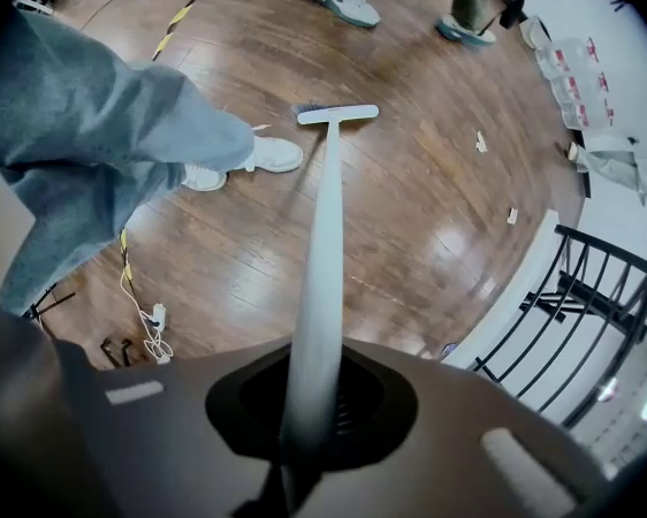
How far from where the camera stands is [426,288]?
783 mm

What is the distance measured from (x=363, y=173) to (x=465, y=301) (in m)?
0.969

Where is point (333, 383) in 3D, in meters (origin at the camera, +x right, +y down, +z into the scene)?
(0.005, 0.063, 0.078)

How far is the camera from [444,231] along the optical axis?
67.2cm

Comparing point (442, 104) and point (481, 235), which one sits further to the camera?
point (481, 235)

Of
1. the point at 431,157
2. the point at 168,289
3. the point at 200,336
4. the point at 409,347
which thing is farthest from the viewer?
the point at 409,347

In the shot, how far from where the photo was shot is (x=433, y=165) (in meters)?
0.554

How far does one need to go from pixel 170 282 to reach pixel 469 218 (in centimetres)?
138.8

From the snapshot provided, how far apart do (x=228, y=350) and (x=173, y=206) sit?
2.450ft

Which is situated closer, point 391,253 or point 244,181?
point 244,181

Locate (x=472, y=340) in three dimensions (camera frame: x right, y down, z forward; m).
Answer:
(1.109, 0.622, 1.013)

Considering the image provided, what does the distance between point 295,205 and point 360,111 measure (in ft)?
1.147

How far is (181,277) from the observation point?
0.620m

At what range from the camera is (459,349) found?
1.060 meters

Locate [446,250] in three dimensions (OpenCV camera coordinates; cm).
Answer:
(56.9, -3.4, 71.1)

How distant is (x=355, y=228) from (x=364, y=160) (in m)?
0.242

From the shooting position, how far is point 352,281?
0.711 meters

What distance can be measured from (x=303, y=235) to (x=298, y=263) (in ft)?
0.359

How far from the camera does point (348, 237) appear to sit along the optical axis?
63.4 centimetres

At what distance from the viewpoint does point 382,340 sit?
2.923 ft

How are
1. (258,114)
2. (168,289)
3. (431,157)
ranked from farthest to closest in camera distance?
(168,289)
(431,157)
(258,114)

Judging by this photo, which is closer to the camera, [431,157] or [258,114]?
[258,114]

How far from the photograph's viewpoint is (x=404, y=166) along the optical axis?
21.60 inches
